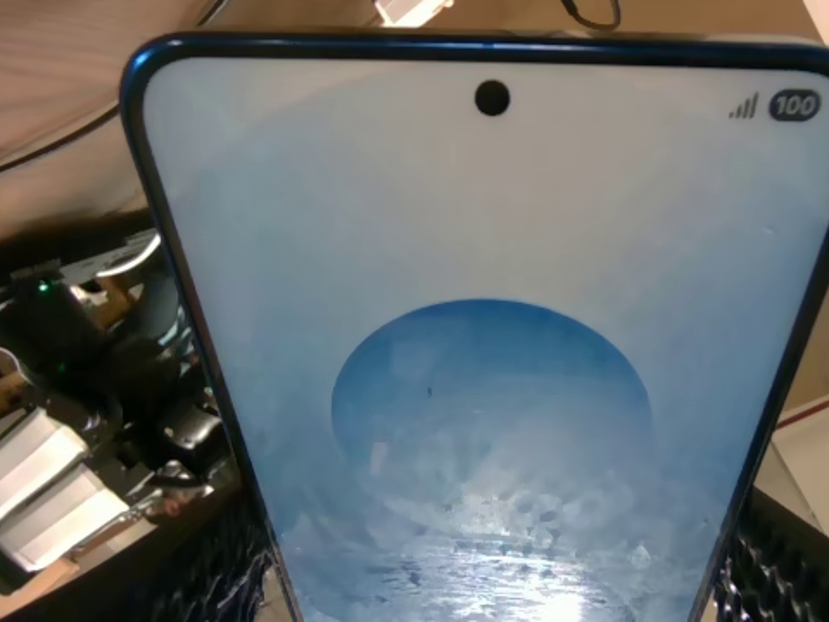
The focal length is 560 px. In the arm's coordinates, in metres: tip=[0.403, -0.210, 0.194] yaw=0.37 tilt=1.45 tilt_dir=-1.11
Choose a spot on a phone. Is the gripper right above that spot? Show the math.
Phone: pixel (494, 346)
Where the gripper would land: (492, 510)
Error right in the image: about 0.019 m
Error up in the image: about 0.009 m
Image right, in the arm's axes = (cos(yaw), sin(yaw)) = (cos(0.37), sin(0.37)) = (0.932, 0.362)
Image up, in the arm's axes = (-sin(yaw), cos(yaw)) = (-0.362, 0.932)
Move = error right * image right + error up * image up = 0.019 * (0.932, 0.362) + 0.009 * (-0.362, 0.932) = (0.014, 0.015) m
Target = tip + move = (0.403, -0.210) + (0.014, 0.015) = (0.417, -0.195) m
Distance to move = sqrt(0.014^2 + 0.015^2) = 0.021 m
Lined up (within 0.02 m)? 0.021 >= 0.02, so no
